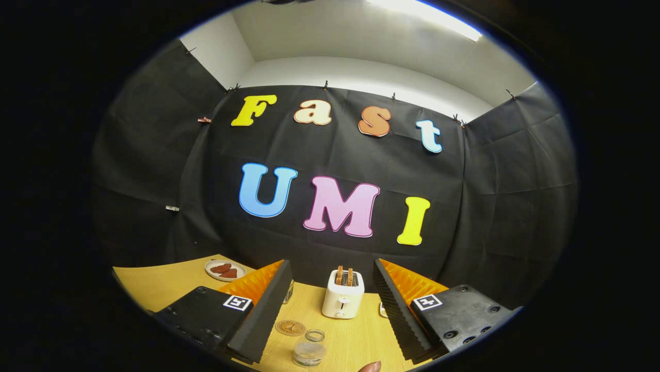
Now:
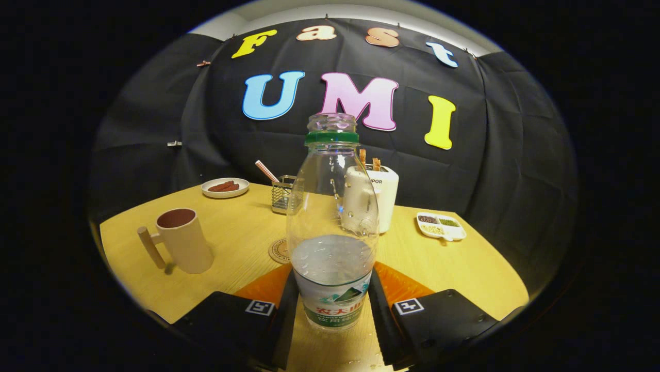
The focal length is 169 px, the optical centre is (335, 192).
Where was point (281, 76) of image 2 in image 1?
[276, 172]
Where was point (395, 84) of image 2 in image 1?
[376, 190]
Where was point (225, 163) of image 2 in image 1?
[220, 240]
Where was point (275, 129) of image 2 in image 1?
[267, 226]
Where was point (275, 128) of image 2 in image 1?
[267, 225]
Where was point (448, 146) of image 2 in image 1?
[418, 243]
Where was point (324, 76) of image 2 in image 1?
[314, 180]
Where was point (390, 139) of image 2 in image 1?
[367, 243]
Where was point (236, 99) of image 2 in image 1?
[233, 184]
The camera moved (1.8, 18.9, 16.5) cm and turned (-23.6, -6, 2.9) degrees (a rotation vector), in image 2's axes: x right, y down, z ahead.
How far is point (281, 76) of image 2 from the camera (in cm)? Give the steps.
Same point in image 1: (276, 172)
Lens distortion: too large to triangulate
Depth ~ 59.1 cm
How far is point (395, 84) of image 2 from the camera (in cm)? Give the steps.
Same point in image 1: (376, 190)
Lens distortion: too large to triangulate
Depth ~ 55.1 cm
